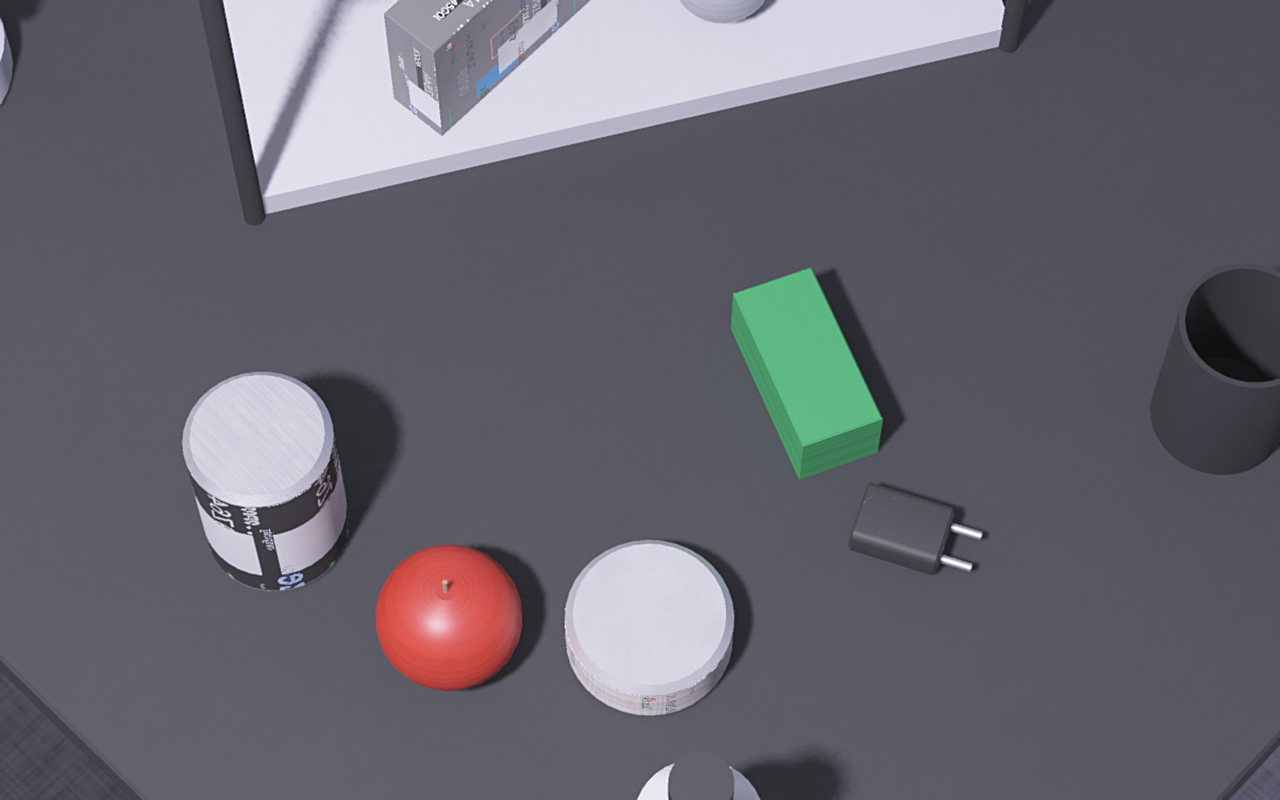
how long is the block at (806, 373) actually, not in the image It measures roughly 0.10 m.
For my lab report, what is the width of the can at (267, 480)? Just about 0.07 m.
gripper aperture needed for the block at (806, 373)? Approximately 0.05 m.
